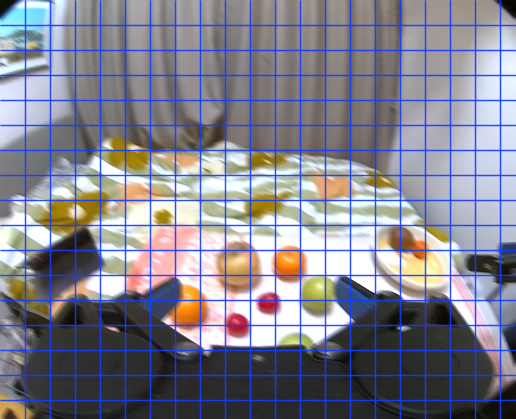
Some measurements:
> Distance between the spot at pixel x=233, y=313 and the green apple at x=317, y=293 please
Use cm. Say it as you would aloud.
Twelve centimetres.
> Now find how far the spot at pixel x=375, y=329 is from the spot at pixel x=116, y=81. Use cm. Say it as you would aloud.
One hundred sixty-eight centimetres.
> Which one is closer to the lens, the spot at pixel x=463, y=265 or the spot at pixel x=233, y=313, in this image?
The spot at pixel x=233, y=313.
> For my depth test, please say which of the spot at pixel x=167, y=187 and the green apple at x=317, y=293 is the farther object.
The spot at pixel x=167, y=187.
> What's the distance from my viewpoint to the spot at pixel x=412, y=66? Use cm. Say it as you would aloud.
Ninety-three centimetres.
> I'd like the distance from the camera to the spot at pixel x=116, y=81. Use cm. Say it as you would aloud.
One hundred twelve centimetres.
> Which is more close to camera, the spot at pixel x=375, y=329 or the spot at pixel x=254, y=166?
The spot at pixel x=375, y=329.
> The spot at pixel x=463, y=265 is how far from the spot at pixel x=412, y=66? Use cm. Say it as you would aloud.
One hundred eleven centimetres.
